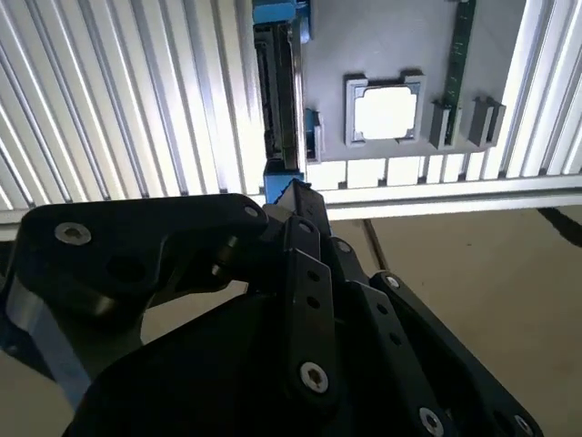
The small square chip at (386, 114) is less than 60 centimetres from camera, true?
Yes
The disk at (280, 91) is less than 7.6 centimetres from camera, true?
No
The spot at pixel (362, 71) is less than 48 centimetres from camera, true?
Yes
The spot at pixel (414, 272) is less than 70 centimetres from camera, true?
No
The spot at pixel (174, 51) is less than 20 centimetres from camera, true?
No
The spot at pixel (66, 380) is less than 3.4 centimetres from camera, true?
No
